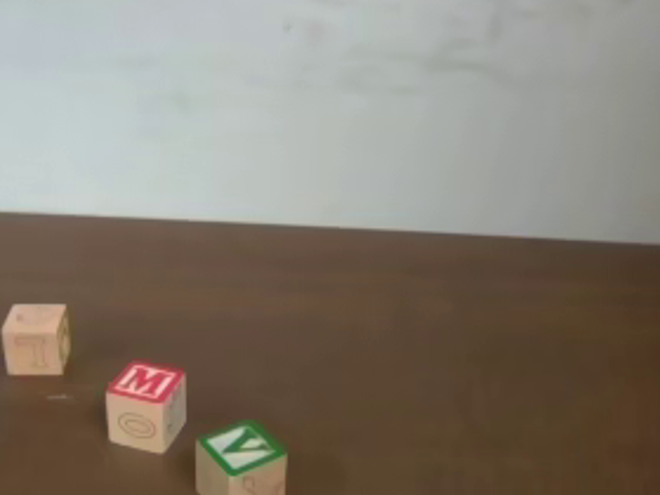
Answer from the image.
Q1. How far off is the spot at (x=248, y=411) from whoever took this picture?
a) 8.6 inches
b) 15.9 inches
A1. b) 15.9 inches

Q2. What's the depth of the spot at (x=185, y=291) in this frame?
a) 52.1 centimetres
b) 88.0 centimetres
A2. a) 52.1 centimetres

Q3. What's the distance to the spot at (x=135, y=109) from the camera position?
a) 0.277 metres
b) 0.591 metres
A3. b) 0.591 metres

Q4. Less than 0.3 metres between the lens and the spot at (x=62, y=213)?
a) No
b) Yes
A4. a) No

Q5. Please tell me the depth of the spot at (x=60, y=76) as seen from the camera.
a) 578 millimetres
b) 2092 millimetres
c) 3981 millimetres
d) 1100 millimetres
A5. a) 578 millimetres

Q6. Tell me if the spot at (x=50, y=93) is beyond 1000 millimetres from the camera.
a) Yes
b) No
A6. b) No

